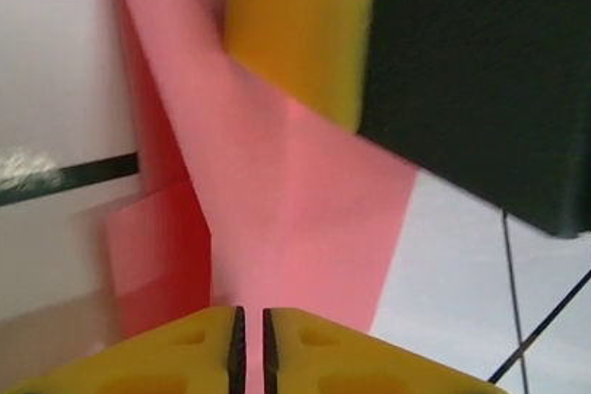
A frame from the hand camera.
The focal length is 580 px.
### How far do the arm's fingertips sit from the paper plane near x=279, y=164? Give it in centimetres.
4.5 centimetres

